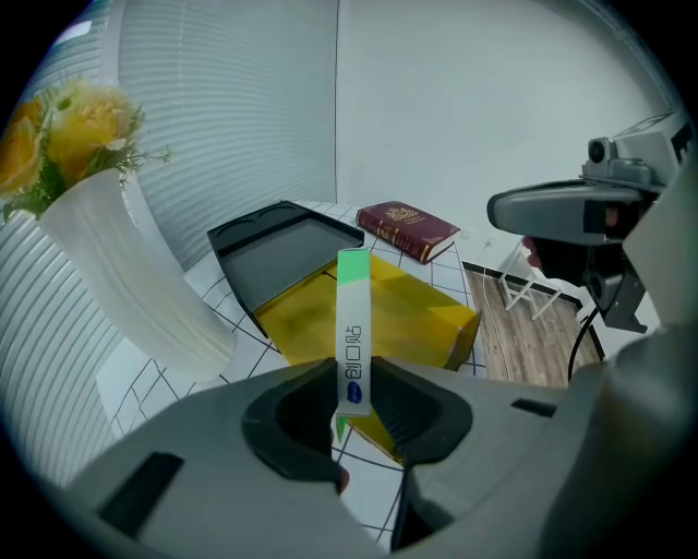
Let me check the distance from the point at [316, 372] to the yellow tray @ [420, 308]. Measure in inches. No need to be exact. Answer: 8 inches
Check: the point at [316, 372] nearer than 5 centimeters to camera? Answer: nope
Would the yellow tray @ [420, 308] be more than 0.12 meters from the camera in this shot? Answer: yep
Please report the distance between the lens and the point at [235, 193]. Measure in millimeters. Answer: Maybe 413 millimeters.
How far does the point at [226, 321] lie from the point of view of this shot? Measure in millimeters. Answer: Its depth is about 223 millimeters.
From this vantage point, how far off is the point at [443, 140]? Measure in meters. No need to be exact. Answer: It's about 0.82 meters away.
